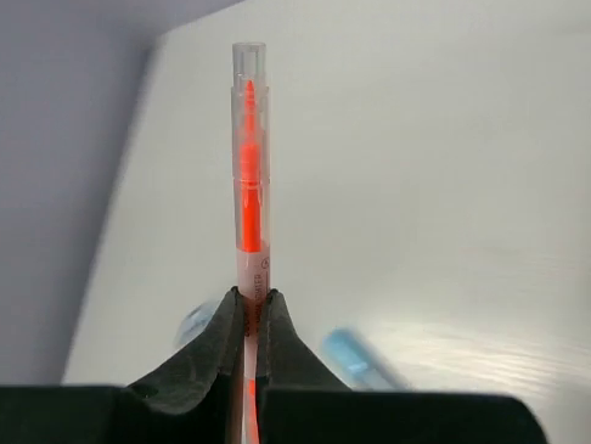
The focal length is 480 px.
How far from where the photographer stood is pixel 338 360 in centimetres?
37.2

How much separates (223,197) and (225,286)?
10.7 centimetres

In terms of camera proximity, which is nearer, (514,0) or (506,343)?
(506,343)

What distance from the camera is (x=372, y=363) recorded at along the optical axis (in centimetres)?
36.0

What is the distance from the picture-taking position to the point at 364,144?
1.461 ft

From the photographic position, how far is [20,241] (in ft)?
2.096

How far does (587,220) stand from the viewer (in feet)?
1.024

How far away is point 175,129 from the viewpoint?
2.154ft

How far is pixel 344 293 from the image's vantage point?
0.406 meters

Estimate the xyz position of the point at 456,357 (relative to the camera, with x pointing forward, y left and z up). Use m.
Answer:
(0.334, -0.112, -0.095)

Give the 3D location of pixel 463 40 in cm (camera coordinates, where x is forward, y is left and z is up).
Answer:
(41.5, -14.2, 15.3)

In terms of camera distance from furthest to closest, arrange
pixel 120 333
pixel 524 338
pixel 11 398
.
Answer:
pixel 120 333, pixel 524 338, pixel 11 398

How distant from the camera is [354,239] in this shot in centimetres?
41.8

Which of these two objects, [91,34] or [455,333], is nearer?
[455,333]

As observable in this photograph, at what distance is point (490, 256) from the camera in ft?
1.123

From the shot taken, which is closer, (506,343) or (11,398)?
(11,398)

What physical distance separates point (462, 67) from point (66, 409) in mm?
429

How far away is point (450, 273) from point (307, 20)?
34.8 cm

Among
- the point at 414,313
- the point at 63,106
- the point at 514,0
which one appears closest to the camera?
the point at 414,313

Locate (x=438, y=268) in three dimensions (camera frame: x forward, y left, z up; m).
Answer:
(0.363, -0.107, -0.035)

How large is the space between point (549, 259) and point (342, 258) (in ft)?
0.530

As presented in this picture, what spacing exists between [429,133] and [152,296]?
1.208 feet

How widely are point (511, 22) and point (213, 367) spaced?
0.405 m
